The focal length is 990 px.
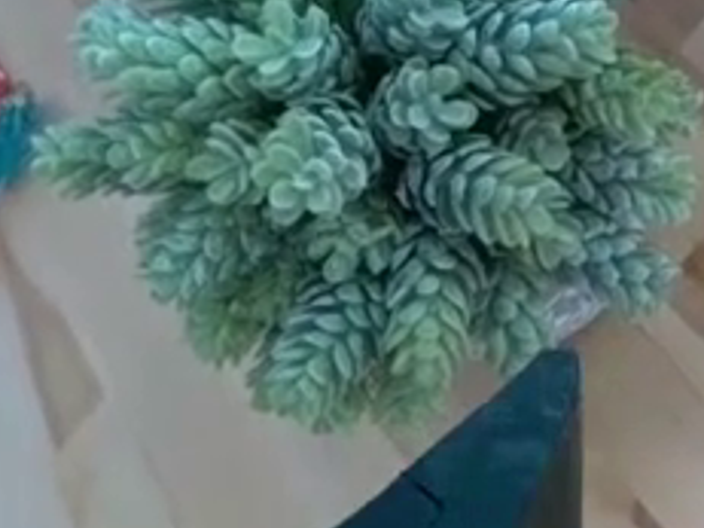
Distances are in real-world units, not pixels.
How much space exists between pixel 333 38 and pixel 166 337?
22.7 cm

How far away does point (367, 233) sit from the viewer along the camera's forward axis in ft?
0.681

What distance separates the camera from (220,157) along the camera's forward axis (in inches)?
8.27

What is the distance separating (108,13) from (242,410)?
0.182 metres

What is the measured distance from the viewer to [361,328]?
8.29 inches

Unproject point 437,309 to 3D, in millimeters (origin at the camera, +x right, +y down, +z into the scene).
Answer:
(18, 9, 201)

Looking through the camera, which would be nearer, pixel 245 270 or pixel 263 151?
pixel 263 151

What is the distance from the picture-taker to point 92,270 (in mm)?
447

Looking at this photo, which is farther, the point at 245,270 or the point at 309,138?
the point at 245,270

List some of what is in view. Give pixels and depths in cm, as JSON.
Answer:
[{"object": "plant", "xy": [385, 99], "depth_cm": 19.7}]

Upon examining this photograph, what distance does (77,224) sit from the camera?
0.463 metres

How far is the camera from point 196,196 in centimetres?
22.3

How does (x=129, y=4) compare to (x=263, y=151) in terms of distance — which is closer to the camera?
(x=263, y=151)

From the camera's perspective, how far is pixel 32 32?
526 mm

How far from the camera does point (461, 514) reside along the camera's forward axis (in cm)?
6.9

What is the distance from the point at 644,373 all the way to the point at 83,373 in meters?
0.244

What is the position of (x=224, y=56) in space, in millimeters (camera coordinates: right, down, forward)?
(-24, -42, 209)

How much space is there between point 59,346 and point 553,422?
1.274ft
